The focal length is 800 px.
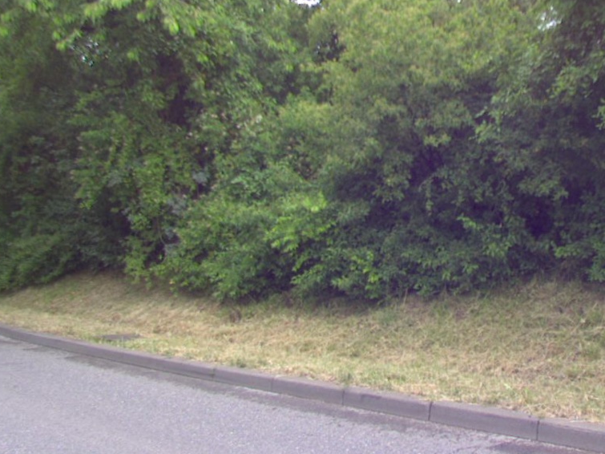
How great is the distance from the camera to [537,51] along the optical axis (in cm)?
879

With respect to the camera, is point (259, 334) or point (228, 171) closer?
point (259, 334)

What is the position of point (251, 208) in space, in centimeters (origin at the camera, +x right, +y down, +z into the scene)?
(-77, -29, 1279)

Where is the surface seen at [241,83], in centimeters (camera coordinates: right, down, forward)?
(-106, -250, 1467)

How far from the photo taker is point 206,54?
13308 mm

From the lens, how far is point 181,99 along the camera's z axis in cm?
1508

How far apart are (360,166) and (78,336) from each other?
4.71 metres

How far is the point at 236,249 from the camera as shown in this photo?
12738 mm

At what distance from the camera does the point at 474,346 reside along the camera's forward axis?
8.17 meters

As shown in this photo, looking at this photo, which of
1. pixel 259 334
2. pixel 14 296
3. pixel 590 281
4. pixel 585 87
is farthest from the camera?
pixel 14 296

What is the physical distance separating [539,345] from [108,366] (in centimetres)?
509

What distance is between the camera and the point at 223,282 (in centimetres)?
1176

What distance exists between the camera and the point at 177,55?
13642 millimetres

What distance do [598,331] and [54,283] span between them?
47.3ft

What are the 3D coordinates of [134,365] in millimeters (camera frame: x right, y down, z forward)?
(-1921, 1557, 9650)

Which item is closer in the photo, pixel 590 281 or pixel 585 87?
pixel 585 87

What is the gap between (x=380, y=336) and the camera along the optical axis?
920cm

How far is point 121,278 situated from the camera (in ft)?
54.1

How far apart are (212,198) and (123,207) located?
2.03 meters

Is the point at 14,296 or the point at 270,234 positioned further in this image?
the point at 14,296

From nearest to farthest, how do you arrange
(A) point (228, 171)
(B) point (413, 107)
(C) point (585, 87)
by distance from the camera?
1. (C) point (585, 87)
2. (B) point (413, 107)
3. (A) point (228, 171)

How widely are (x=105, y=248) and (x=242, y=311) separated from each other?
557 cm

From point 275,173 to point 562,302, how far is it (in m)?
4.77
